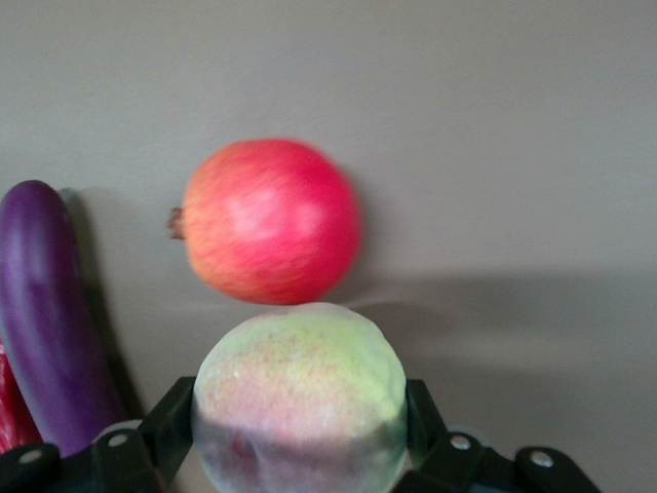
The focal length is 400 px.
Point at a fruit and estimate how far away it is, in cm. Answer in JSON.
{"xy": [300, 405], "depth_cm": 11.6}
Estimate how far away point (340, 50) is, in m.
0.21
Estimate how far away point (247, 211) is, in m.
0.15
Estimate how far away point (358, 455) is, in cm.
11.5
